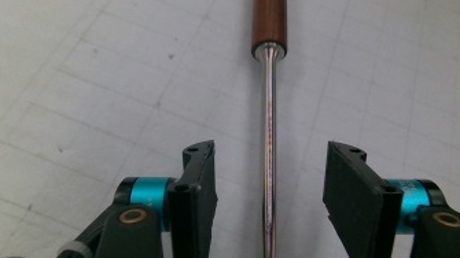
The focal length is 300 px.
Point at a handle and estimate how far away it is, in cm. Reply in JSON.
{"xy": [268, 26], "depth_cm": 13.6}
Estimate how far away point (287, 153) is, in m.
0.138
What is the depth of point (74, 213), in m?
0.116
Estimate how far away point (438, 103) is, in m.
0.160
